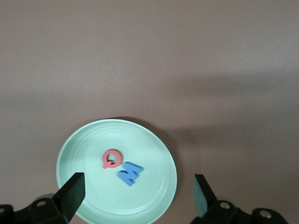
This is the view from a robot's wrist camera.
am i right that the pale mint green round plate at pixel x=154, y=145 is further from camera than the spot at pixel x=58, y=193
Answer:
Yes.
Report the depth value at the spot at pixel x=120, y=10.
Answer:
28.2 cm.
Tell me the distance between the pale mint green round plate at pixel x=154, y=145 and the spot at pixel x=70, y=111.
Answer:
15.4 cm.
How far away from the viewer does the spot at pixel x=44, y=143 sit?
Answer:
32.8 cm.
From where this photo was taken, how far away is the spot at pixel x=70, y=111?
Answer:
31.5 cm.
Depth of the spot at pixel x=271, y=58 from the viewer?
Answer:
27.7 cm.
